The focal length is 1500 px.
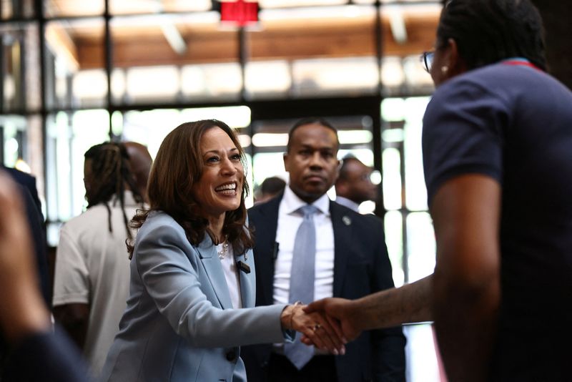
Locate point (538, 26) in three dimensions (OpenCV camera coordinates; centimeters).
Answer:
(55, -36, 325)

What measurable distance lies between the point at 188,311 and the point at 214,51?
34.2 ft

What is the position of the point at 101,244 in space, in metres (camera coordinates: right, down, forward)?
(-0.93, 0.27, 7.55)

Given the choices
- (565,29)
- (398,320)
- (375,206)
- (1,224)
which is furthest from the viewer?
(375,206)

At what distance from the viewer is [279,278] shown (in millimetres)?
7505

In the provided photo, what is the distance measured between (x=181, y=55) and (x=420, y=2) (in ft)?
7.83

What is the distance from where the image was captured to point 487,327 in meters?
2.84

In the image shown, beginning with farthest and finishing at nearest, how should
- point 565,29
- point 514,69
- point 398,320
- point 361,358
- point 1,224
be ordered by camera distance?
point 565,29 > point 361,358 > point 398,320 > point 514,69 > point 1,224

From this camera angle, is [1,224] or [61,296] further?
[61,296]

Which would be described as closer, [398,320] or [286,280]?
[398,320]

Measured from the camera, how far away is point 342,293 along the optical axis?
24.3ft

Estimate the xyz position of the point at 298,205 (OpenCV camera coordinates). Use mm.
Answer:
(66, 77, 7909)

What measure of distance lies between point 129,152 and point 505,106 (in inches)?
227

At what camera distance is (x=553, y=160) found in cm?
292

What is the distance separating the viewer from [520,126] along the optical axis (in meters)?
2.90

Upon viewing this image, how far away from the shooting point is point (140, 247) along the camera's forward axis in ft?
16.0

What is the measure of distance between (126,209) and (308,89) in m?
6.80

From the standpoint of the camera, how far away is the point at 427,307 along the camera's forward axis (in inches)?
148

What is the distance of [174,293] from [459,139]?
1.96 m

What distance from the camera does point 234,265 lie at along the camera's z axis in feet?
17.8

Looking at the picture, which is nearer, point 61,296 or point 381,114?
point 61,296

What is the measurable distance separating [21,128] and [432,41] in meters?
4.24

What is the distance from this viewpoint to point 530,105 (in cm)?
293
